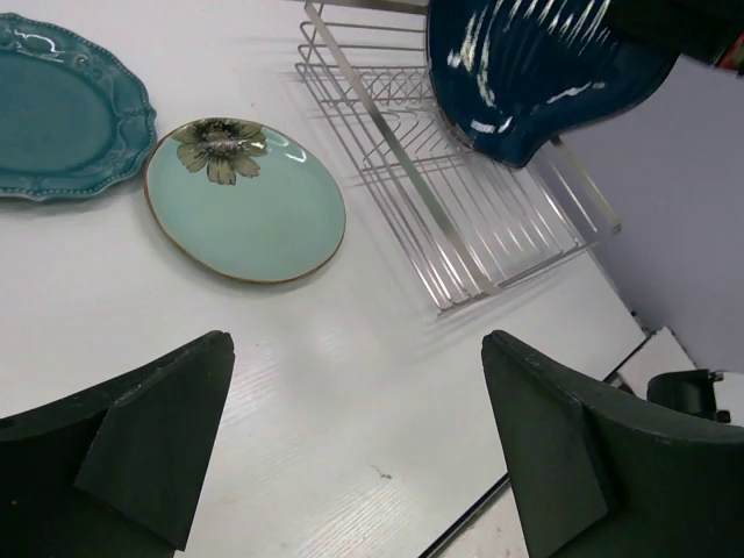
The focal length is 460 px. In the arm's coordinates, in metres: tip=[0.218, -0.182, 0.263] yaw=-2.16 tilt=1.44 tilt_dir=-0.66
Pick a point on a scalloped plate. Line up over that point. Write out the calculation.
Scalloped plate: pixel (76, 111)
Spot straight below the gripper: (216, 459)
Error right in the image ≈ -0.176 m
Error up in the image ≈ 0.290 m
Image right, in the arm's axes = (cos(yaw), sin(yaw)) = (cos(-2.16), sin(-2.16)) = (-0.556, -0.831)
Image up, in the arm's axes = (-sin(yaw), cos(yaw)) = (0.831, -0.556)
Move = error right × image right + error up × image up = -0.176 × (-0.556, -0.831) + 0.290 × (0.831, -0.556) = (0.339, -0.015) m
Target = tip + move = (0.218, -0.182) + (0.339, -0.015) = (0.557, -0.197) m
Distance to move = √(0.339² + (-0.015)²) = 0.339 m
Lined up before moving (within 0.02 m)? 0.339 ≥ 0.02, so no
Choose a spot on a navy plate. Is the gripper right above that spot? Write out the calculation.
Navy plate: pixel (526, 70)
Spot straight below the gripper: (216, 459)
Error right in the image ≈ 0.126 m
Error up in the image ≈ 0.224 m
Image right, in the arm's axes = (cos(yaw), sin(yaw)) = (cos(-2.16), sin(-2.16)) = (-0.556, -0.831)
Image up, in the arm's axes = (-sin(yaw), cos(yaw)) = (0.831, -0.556)
Move = error right × image right + error up × image up = 0.126 × (-0.556, -0.831) + 0.224 × (0.831, -0.556) = (0.116, -0.229) m
Target = tip + move = (0.218, -0.182) + (0.116, -0.229) = (0.334, -0.411) m
Distance to move = √(0.116² + (-0.229)²) = 0.257 m
Lined up (within 0.02 m)? 0.257 ≥ 0.02, so no
